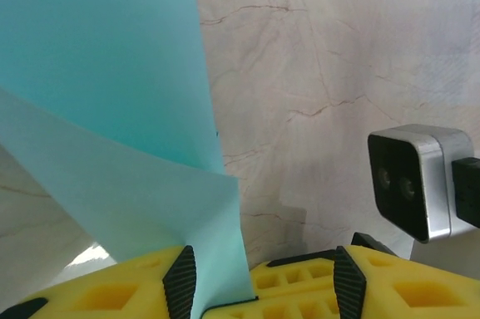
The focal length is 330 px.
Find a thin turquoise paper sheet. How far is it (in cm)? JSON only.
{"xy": [108, 120], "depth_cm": 9.6}
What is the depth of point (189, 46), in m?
0.109
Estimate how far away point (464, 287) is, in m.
0.065
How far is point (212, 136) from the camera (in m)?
0.123
